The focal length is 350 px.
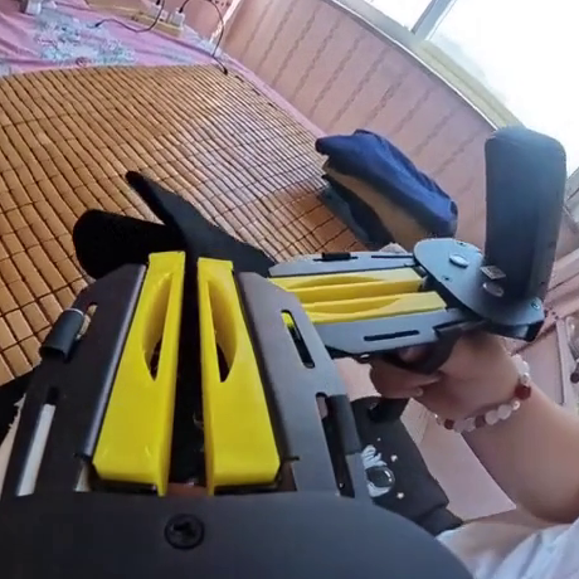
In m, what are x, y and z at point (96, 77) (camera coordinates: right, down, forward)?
(-0.463, -0.536, 0.696)

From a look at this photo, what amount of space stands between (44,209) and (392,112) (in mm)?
1566

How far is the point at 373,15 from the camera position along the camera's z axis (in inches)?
56.66

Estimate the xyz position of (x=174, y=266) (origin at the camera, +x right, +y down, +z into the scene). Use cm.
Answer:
(-3.7, -0.7, 10.9)

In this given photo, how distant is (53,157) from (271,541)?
0.667 metres

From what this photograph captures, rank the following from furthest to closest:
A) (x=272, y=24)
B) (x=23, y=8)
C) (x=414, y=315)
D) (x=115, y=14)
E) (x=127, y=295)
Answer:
(x=272, y=24) → (x=115, y=14) → (x=23, y=8) → (x=414, y=315) → (x=127, y=295)

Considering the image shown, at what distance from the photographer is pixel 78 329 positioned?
0.078 metres

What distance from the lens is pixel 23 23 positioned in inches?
25.99

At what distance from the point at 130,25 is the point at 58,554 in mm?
1454

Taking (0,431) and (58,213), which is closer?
(0,431)

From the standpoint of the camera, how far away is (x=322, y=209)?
884 mm

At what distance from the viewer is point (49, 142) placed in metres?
0.514

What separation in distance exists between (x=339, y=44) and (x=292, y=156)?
3.157 feet

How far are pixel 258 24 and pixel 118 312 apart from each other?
2021 millimetres

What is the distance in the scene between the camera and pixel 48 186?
471 millimetres

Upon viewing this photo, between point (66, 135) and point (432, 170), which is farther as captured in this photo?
point (432, 170)

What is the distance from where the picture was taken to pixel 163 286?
101 mm

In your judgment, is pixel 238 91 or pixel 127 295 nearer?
pixel 127 295

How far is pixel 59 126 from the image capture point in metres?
0.548

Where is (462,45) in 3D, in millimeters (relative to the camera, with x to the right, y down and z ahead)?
(908, -1109, 1393)

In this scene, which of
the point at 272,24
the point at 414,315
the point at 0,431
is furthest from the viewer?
the point at 272,24

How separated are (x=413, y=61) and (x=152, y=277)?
1735 mm

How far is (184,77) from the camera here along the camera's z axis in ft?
3.025
